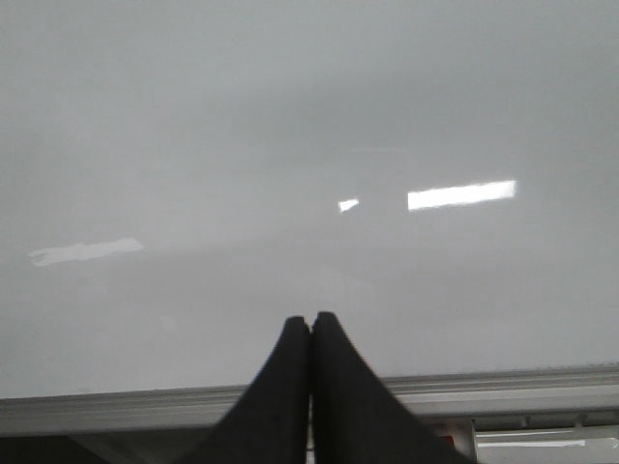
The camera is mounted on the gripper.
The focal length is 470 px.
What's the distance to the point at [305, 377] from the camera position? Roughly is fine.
roughly 8 cm
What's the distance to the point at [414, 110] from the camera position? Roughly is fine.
roughly 21 cm
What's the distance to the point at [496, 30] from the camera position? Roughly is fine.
roughly 20 cm
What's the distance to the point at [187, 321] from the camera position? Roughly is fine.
roughly 25 cm
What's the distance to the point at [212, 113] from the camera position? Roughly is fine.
roughly 23 cm
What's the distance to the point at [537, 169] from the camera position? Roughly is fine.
roughly 21 cm
